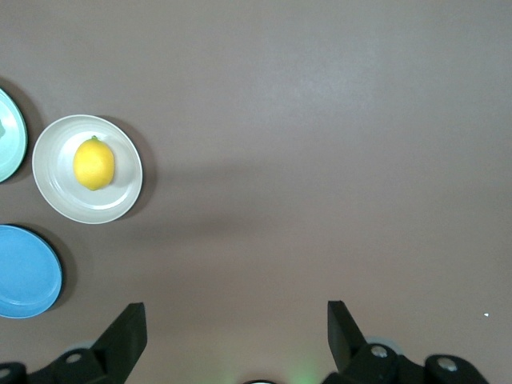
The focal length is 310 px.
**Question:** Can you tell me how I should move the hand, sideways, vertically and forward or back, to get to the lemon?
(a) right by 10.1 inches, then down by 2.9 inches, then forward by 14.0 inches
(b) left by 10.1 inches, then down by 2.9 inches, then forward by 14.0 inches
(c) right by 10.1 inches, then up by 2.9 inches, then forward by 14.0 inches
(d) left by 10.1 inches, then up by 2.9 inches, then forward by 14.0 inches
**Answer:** d

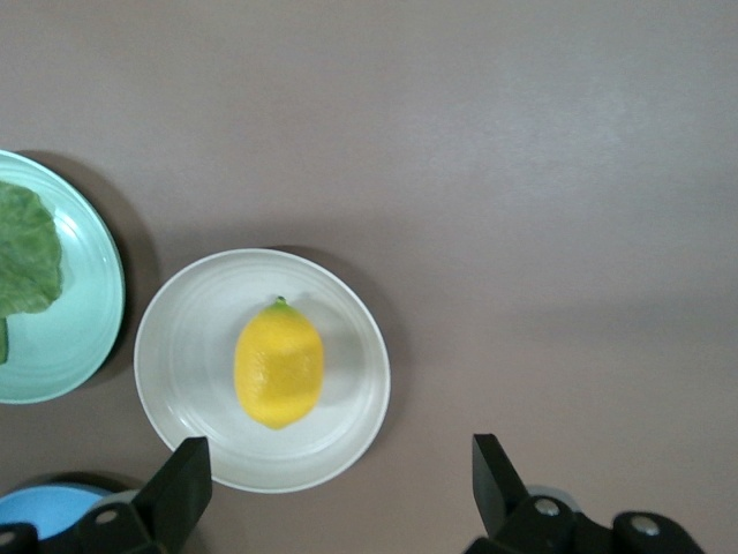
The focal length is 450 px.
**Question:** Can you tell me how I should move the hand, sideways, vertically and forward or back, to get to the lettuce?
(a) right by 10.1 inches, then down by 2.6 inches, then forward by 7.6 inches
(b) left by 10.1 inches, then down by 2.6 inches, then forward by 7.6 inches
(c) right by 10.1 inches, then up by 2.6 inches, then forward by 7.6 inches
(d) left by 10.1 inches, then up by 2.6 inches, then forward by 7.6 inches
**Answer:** d

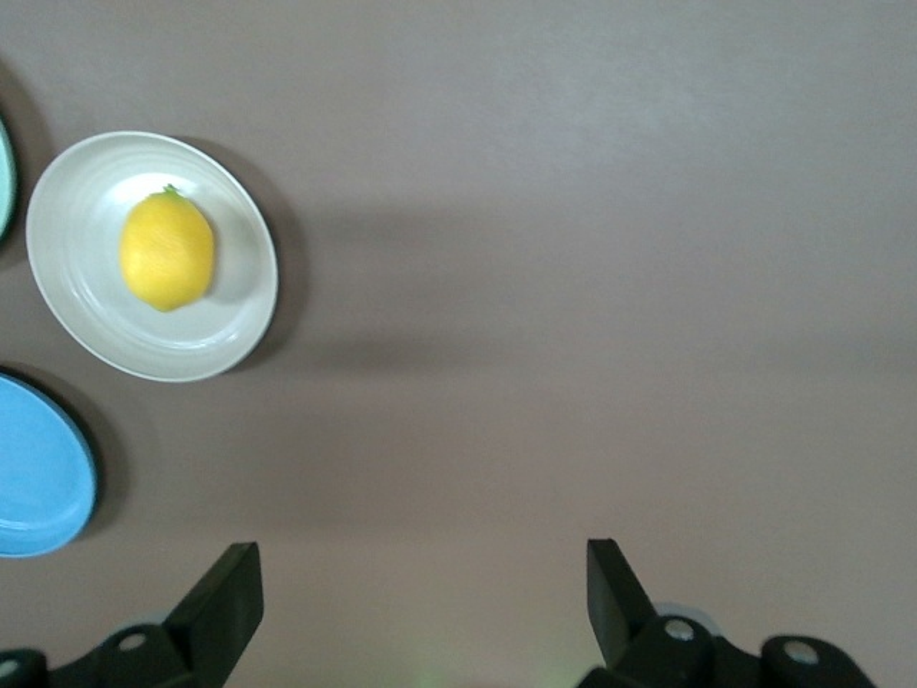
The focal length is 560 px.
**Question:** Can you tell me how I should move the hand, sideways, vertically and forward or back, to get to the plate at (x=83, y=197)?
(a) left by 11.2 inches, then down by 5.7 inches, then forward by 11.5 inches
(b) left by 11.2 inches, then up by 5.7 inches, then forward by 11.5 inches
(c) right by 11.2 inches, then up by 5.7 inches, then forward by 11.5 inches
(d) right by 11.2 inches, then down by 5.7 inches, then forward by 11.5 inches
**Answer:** b

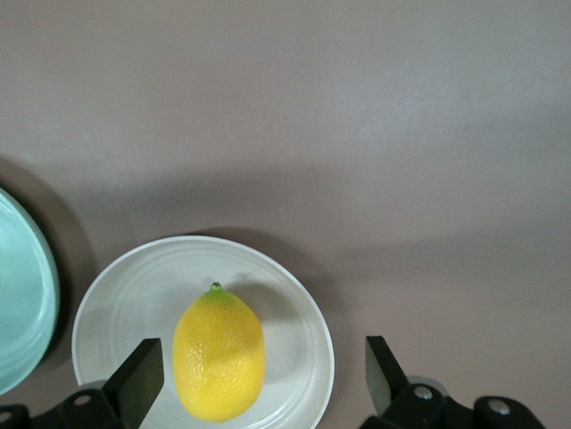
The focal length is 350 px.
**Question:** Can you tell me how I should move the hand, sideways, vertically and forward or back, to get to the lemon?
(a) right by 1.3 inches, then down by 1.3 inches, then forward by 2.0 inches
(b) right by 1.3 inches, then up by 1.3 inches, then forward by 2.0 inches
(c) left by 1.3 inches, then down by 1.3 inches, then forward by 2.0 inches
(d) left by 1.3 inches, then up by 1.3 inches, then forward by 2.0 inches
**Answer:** c

